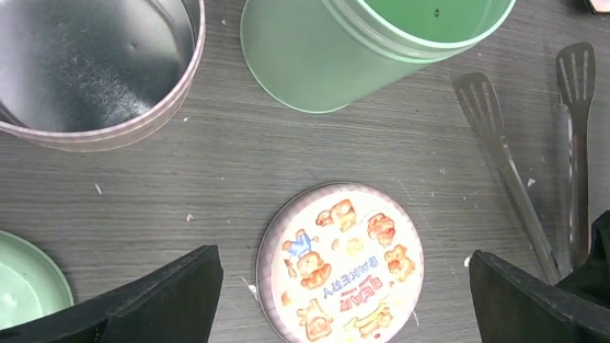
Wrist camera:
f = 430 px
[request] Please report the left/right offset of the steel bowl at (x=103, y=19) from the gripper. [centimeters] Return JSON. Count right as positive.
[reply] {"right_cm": -15.2}
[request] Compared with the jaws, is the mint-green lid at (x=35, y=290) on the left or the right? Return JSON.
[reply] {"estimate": "left"}
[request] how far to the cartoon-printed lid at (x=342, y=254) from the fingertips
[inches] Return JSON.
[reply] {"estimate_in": 6.7}
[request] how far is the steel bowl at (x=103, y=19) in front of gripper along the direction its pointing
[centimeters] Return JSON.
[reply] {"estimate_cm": 17.4}
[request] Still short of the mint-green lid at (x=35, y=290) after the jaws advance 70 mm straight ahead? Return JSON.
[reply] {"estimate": false}
